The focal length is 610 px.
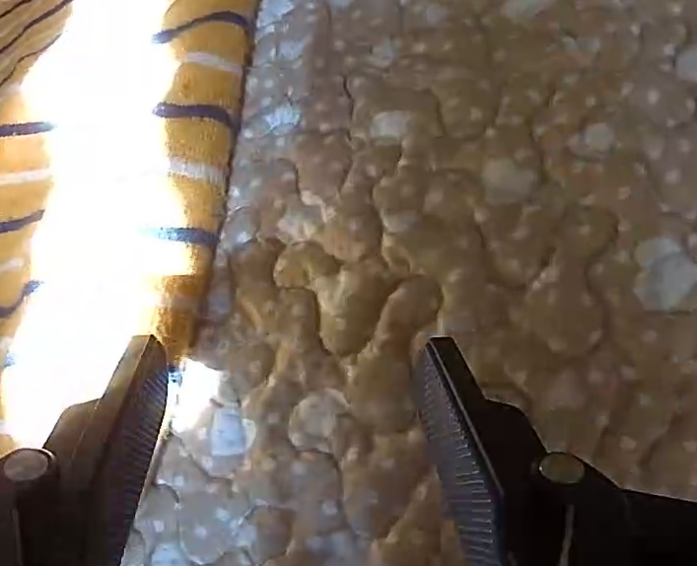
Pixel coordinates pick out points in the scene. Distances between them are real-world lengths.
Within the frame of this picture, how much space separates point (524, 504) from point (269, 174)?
0.436ft

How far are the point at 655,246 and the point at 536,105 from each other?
0.172 ft

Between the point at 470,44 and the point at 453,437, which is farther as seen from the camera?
the point at 470,44

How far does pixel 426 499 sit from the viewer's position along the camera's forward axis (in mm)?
134

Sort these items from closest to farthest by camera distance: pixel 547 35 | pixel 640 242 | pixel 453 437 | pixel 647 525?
pixel 647 525 → pixel 453 437 → pixel 640 242 → pixel 547 35

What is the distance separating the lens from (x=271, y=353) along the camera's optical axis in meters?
0.16

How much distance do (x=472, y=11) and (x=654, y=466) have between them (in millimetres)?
144

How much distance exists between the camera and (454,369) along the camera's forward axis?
0.358 feet

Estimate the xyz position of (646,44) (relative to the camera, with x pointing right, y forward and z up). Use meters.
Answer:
(0.089, 0.152, 0.065)

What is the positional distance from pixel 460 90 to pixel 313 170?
50mm

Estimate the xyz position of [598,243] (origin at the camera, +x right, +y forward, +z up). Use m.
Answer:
(0.062, 0.140, 0.008)

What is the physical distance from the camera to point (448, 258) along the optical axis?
0.500 ft

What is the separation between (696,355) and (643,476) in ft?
0.10

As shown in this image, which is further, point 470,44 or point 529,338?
point 470,44

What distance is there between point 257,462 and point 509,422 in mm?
78

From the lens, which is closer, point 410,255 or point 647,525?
point 647,525

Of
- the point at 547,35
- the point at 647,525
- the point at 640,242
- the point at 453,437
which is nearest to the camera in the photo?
the point at 647,525

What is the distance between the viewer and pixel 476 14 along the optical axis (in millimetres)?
177

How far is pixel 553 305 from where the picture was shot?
0.14 meters

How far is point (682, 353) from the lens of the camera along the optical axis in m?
0.12

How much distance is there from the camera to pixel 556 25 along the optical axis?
0.541 feet

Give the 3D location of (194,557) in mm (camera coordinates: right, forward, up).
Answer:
(-39, 148, -75)

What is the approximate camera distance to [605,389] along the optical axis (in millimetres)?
128
